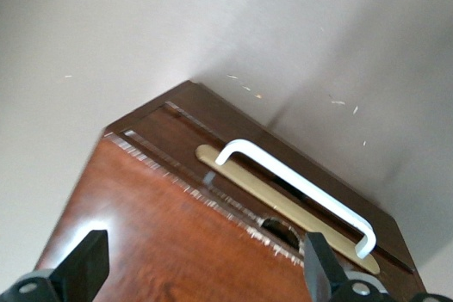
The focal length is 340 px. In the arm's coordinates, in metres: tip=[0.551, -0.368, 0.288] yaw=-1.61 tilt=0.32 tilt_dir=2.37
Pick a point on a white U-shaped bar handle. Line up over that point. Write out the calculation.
White U-shaped bar handle: pixel (244, 146)
Spot straight below the gripper: (268, 90)
Error right in the picture ≈ -0.006 m
Error up in the picture ≈ -0.012 m
Picture right, in the arm's axes = (cos(yaw), sin(yaw)) = (cos(-1.61), sin(-1.61)) = (-0.039, -0.999)
Picture up, in the arm's axes = (-sin(yaw), cos(yaw)) = (0.999, -0.039)
Move = error right × picture right + error up × picture up = -0.006 × (-0.039, -0.999) + (-0.012) × (0.999, -0.039) = (-0.012, 0.006) m
Target = tip + move = (0.551, -0.368) + (-0.012, 0.006) = (0.539, -0.362) m
Distance to move = √((-0.012)² + 0.006²) = 0.013 m
Lined up already (within 0.02 m)? 0.013 < 0.02, so yes
